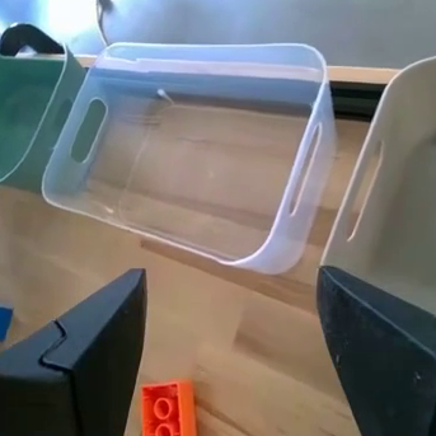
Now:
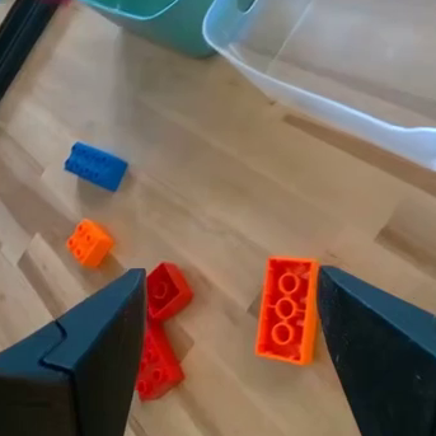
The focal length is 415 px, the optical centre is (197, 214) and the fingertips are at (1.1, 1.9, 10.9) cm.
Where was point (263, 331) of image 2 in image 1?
out of view
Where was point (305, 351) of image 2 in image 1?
out of view
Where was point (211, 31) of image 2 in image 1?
[51, 189]
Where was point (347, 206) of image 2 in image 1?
[204, 318]
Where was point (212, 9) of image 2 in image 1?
[48, 169]
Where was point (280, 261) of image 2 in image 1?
[152, 388]
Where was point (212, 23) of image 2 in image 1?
[51, 181]
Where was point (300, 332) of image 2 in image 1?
out of view
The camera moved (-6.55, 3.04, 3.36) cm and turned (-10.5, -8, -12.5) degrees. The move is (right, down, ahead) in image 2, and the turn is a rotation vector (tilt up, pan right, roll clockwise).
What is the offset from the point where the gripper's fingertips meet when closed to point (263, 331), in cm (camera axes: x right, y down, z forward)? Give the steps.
Same point in image 1: out of view, so can't triangulate
Depth by eye ≈ 26.9 cm
Right of the camera = (x - centre x) × depth / focal length = (263 - 197) × 26.9 / 415 = 4.3 cm
Down from the camera = (y - centre y) × depth / focal length = (331 - 214) × 26.9 / 415 = 7.6 cm
Offset = (right, down, depth) - fingertips = (4.3, 7.6, 26.9) - (1.1, 1.9, 10.9) = (3.2, 5.7, 16.0) cm
Between the fingers? no
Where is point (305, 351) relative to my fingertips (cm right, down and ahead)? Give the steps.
Same point in image 1: out of view, so can't triangulate
Depth by eye ≈ 25.3 cm
Right of the camera = (x - centre x) × depth / focal length = (305 - 197) × 25.3 / 415 = 6.6 cm
Down from the camera = (y - centre y) × depth / focal length = (351 - 214) × 25.3 / 415 = 8.4 cm
Offset = (right, down, depth) - fingertips = (6.6, 8.4, 25.3) - (1.1, 1.9, 10.9) = (5.5, 6.5, 14.4) cm
Between the fingers? no
